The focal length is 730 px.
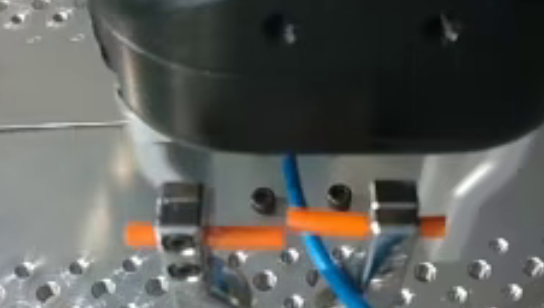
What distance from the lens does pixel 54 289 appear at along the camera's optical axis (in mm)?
269

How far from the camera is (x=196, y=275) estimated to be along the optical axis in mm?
97

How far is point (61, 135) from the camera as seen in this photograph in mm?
314

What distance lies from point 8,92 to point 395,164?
174 mm

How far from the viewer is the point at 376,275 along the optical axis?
0.099m

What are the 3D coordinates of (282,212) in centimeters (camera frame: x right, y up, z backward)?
(0.4, -2.3, -28.9)

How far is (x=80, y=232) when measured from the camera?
284 millimetres

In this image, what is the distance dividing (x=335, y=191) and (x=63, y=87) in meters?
0.133

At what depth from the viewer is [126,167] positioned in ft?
0.994

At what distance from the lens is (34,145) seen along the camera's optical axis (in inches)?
12.23

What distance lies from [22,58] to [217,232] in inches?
10.87

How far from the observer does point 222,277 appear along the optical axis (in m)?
0.105

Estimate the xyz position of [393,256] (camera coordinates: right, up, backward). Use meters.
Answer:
(0.016, -0.013, -0.095)

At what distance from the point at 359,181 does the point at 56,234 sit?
4.81 inches

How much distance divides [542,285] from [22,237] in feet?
0.649

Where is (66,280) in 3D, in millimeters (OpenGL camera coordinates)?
(-77, -47, -271)

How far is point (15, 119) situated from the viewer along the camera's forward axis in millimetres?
319

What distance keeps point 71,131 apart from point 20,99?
31mm
